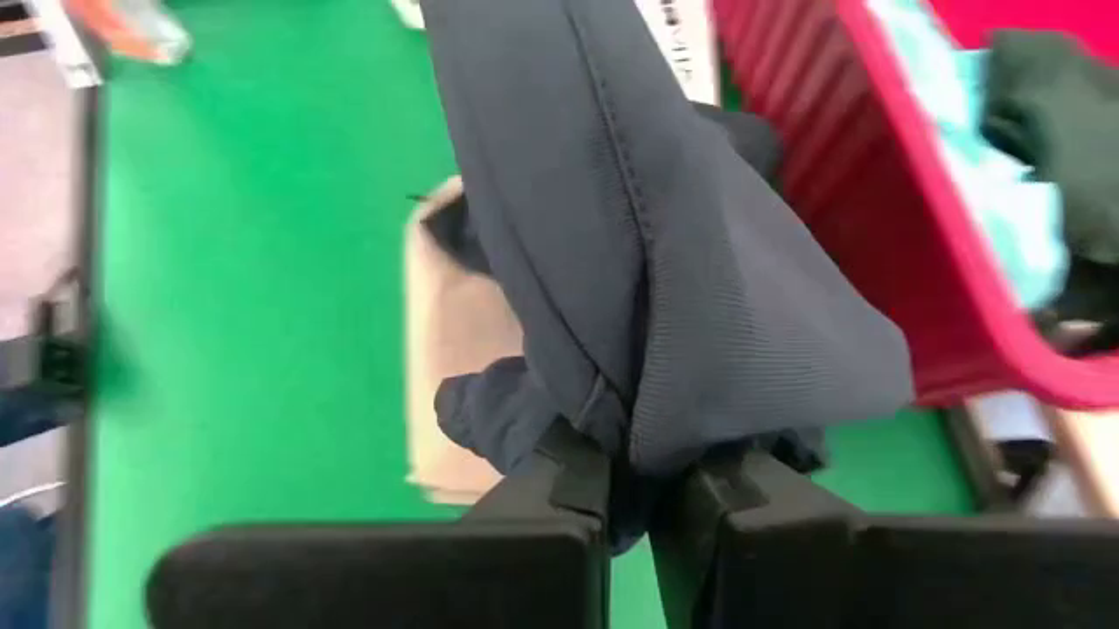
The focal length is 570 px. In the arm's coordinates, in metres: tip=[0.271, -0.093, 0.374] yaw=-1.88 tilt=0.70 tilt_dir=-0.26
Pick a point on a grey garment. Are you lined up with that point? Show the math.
Grey garment: pixel (708, 341)
Where the gripper would land, going straight down: (614, 411)
Error right in the picture ≈ 0.012 m
Error up in the picture ≈ 0.005 m
Picture right, in the arm's axes = (cos(yaw), sin(yaw)) = (cos(-1.88), sin(-1.88)) = (-0.304, -0.953)
Picture up, in the arm's axes = (-sin(yaw), cos(yaw)) = (0.953, -0.304)
Move = error right × picture right + error up × picture up = 0.012 × (-0.304, -0.953) + 0.005 × (0.953, -0.304) = (0.001, -0.013) m
Target = tip + move = (0.271, -0.093) + (0.001, -0.013) = (0.272, -0.106) m
Distance to move = √(0.001² + (-0.013)²) = 0.013 m
Lined up (within 0.02 m)? 0.013 < 0.02, so yes
